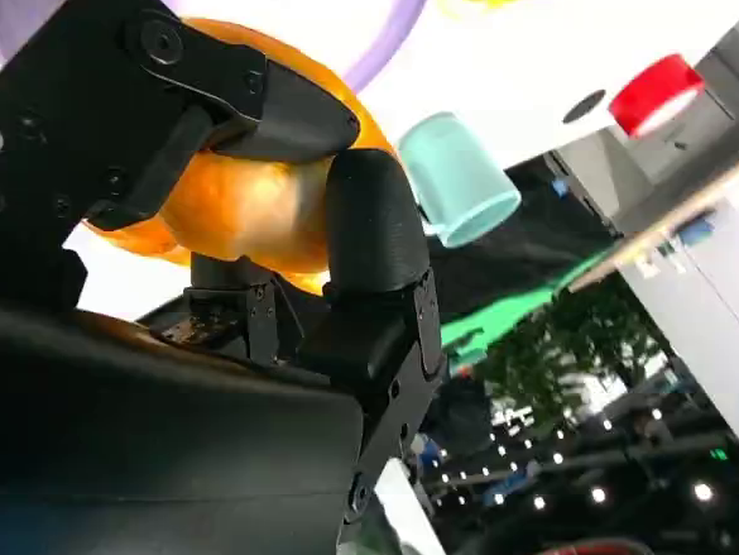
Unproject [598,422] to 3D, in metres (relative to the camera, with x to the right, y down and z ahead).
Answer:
(1.649, 1.051, 3.543)

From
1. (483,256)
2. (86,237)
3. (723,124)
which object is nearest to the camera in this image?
(86,237)

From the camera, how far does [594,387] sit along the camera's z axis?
351.8cm

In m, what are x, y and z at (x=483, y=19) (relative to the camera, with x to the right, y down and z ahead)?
(0.077, -0.176, 0.334)

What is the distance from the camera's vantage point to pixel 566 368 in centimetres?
359.1

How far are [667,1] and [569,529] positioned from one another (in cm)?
397.5

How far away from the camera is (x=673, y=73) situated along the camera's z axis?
54.3 centimetres

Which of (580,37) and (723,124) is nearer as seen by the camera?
(580,37)

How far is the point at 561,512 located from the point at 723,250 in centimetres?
251.8

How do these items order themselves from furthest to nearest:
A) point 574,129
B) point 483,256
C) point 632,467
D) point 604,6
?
1. point 632,467
2. point 483,256
3. point 574,129
4. point 604,6

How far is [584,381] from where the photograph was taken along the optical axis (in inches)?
139.54

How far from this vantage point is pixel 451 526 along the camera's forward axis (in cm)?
369.9

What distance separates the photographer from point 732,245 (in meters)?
1.87

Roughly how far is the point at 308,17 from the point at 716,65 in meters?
2.21

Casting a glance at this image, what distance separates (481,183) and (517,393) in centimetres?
358.4

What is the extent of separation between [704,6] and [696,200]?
1324 millimetres

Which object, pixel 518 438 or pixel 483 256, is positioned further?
pixel 518 438

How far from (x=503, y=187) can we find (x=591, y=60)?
7.24 inches

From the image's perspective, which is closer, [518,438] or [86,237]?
[86,237]

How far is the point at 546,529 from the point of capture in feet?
11.95

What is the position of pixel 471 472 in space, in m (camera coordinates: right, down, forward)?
(0.792, 1.510, 3.819)

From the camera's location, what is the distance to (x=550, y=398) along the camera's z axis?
11.860ft

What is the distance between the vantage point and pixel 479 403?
131.38 inches
